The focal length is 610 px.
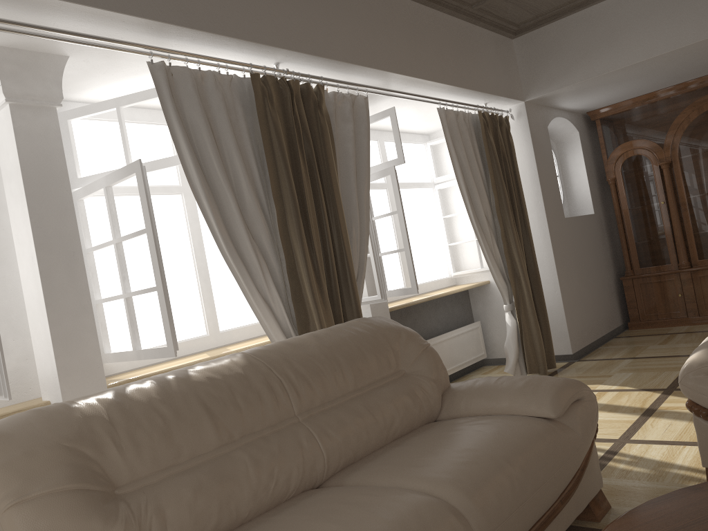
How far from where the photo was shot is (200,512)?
1619mm

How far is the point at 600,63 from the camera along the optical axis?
492 centimetres

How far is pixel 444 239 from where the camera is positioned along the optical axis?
233 inches

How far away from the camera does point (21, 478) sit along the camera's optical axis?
144 cm

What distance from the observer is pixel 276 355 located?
220 centimetres

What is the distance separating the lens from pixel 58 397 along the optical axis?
2.61 meters

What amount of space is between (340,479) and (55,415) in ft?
2.91

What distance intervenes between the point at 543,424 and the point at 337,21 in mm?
2497

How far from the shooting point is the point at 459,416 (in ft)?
8.15

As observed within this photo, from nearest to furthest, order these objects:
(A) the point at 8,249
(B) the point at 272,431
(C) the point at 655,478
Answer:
(B) the point at 272,431, (C) the point at 655,478, (A) the point at 8,249

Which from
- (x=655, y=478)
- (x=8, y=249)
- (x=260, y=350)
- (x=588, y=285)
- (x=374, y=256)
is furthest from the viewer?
(x=588, y=285)

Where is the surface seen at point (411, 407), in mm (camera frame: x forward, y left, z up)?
(2368, -223, -549)

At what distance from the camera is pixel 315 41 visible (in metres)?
3.35

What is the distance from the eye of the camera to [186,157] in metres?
2.81

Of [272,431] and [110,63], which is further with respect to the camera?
[110,63]

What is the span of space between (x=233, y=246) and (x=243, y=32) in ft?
3.39

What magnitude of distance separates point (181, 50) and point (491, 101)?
9.75ft

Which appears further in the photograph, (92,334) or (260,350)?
(92,334)

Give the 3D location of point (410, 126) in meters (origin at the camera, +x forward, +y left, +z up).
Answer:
(5.51, -0.51, 1.25)

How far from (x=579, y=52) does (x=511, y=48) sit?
579 mm

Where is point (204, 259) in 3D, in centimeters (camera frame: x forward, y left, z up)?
(381, 93, 4)

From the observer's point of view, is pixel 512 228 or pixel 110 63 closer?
pixel 110 63

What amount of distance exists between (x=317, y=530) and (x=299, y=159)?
6.85 ft
